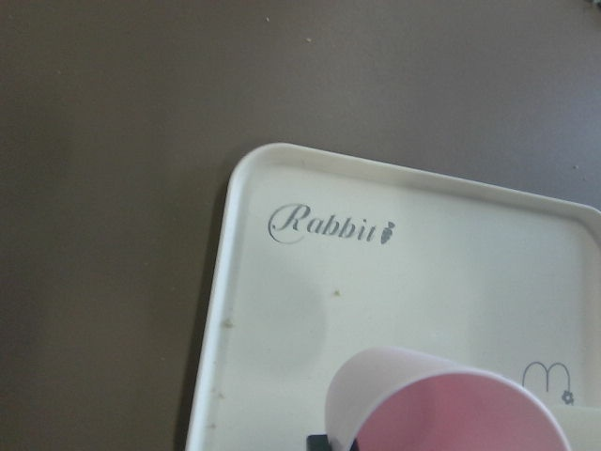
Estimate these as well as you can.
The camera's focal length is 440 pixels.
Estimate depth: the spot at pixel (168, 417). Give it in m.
Roughly 0.245 m from the viewpoint.
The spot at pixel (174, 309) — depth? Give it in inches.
Somewhere near 10.0 in.
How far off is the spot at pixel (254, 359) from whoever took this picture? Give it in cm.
Around 26.2 cm.
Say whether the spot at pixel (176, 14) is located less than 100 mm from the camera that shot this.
No
